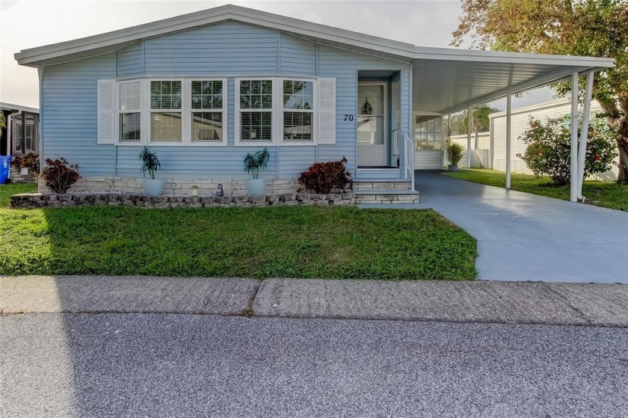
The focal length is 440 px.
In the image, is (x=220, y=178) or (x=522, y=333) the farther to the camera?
(x=220, y=178)

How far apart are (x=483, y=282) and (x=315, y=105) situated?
5.84 metres

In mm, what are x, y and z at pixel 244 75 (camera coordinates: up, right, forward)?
(2738, -1415, 9062)

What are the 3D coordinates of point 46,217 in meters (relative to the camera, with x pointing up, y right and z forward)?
(-0.15, -4.34, 7.19)

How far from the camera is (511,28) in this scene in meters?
13.2

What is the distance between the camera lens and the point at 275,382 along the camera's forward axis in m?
2.54

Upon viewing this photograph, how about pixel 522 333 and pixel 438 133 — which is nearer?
pixel 522 333

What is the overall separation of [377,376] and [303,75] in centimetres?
758

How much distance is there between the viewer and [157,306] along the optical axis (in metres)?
3.82

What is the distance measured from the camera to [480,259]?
5.21m

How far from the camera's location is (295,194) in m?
8.93

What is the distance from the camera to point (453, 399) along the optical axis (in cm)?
235

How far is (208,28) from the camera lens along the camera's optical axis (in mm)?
9117

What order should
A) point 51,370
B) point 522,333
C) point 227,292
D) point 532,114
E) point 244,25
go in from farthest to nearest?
point 532,114 > point 244,25 > point 227,292 > point 522,333 > point 51,370

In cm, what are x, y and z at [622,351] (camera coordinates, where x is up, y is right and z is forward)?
(-95, 206, 296)

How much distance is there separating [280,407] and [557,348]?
195 cm

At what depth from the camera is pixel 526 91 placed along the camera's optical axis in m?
12.8

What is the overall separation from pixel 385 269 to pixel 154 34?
7.18 m

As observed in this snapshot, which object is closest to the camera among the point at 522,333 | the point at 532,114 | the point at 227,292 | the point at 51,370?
the point at 51,370

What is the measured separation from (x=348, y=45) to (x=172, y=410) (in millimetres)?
8271

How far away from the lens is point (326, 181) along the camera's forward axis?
870cm

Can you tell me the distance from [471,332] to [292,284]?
5.94ft
